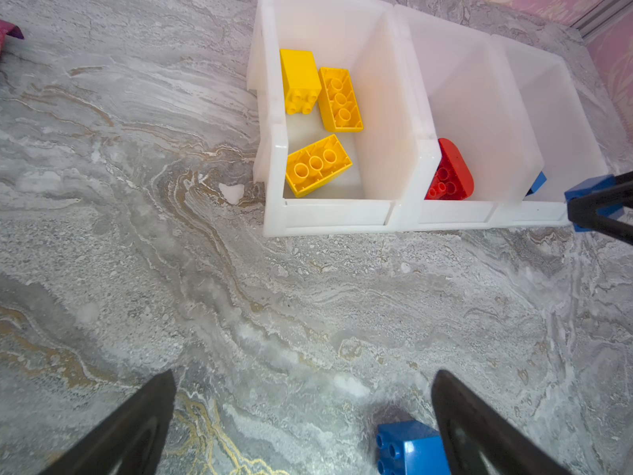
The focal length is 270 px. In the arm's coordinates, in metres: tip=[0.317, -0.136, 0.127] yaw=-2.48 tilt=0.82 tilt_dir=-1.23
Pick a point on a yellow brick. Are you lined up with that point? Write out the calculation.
Yellow brick: pixel (302, 86)
Where the gripper would land, going straight down: (250, 353)
Error right in the picture ≈ 0.030 m
Error up in the picture ≈ 0.207 m
Picture right, in the arm's axes = (cos(yaw), sin(yaw)) = (cos(-2.48), sin(-2.48)) = (-0.789, -0.614)
Picture up, in the arm's axes = (-sin(yaw), cos(yaw)) = (0.614, -0.789)
Move = error right × picture right + error up × picture up = 0.030 × (-0.789, -0.614) + 0.207 × (0.614, -0.789) = (0.103, -0.182) m
New position = tip + move = (0.317, -0.136) + (0.103, -0.182) = (0.420, -0.318) m
Length of the move = √(0.103² + (-0.182)²) = 0.209 m
Lined up (within 0.02 m)? 0.209 ≥ 0.02, so no
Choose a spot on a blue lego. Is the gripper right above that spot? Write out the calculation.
Blue lego: pixel (410, 444)
Where the gripper would land, going straight down: (250, 353)
Error right in the picture ≈ 0.110 m
Error up in the picture ≈ -0.057 m
Picture right, in the arm's axes = (cos(yaw), sin(yaw)) = (cos(-2.48), sin(-2.48)) = (-0.789, -0.614)
Picture up, in the arm's axes = (-sin(yaw), cos(yaw)) = (0.614, -0.789)
Move = error right × picture right + error up × picture up = 0.110 × (-0.789, -0.614) + (-0.057) × (0.614, -0.789) = (-0.122, -0.023) m
New position = tip + move = (0.317, -0.136) + (-0.122, -0.023) = (0.195, -0.159) m
Length of the move = √((-0.122)² + (-0.023)²) = 0.124 m
Lined up (within 0.02 m)? 0.124 ≥ 0.02, so no
